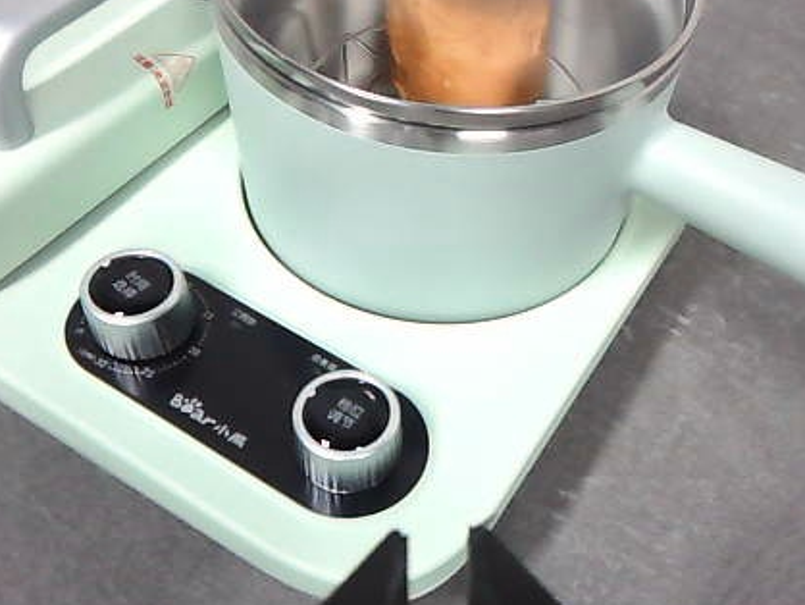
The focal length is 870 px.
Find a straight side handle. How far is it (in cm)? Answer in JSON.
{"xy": [767, 209], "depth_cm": 26.5}
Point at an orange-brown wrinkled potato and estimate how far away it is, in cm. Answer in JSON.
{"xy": [468, 22], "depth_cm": 27.6}
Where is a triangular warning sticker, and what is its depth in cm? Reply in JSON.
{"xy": [164, 74], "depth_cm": 33.0}
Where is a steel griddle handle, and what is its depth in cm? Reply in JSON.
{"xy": [45, 26], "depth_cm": 28.5}
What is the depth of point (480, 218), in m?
0.266
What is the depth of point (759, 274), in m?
0.404
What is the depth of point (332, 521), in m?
0.261
